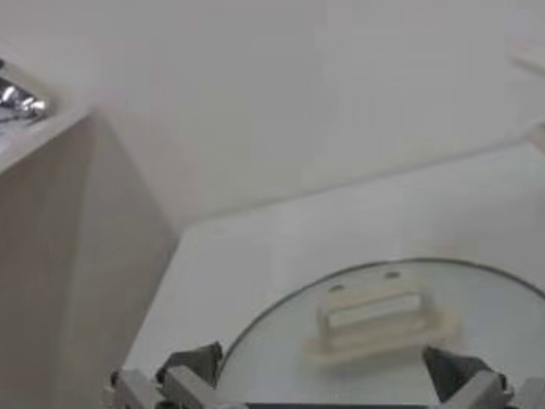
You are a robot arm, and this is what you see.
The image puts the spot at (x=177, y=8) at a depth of 64.8 cm.
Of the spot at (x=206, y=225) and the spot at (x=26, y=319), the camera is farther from the spot at (x=26, y=319).
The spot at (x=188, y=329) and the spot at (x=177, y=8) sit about 38.6 cm from each other.
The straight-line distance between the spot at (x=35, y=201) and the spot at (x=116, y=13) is 29.7 cm.
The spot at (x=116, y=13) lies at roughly 65.4 cm from the camera.
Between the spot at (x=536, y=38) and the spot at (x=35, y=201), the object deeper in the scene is the spot at (x=35, y=201).
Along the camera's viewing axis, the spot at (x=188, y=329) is 51.1 cm out.
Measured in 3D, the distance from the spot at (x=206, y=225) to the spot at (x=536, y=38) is 49.0 cm.
